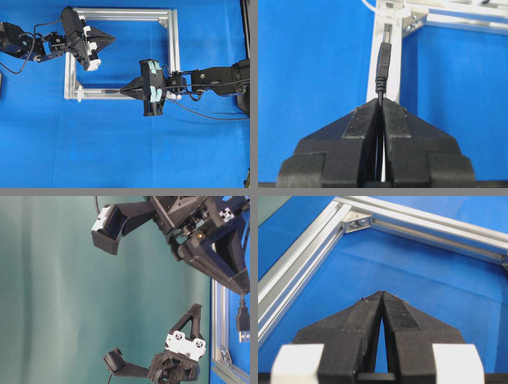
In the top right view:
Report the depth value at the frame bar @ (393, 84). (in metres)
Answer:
0.227 m
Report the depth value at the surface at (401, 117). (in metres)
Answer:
0.111 m
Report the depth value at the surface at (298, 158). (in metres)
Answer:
0.070 m
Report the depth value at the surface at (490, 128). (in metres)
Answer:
0.245 m
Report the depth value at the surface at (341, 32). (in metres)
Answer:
0.282 m
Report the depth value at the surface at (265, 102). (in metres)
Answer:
0.239 m
